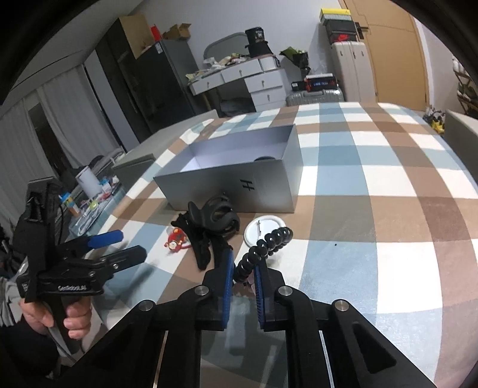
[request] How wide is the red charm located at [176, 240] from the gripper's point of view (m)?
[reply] 0.026m
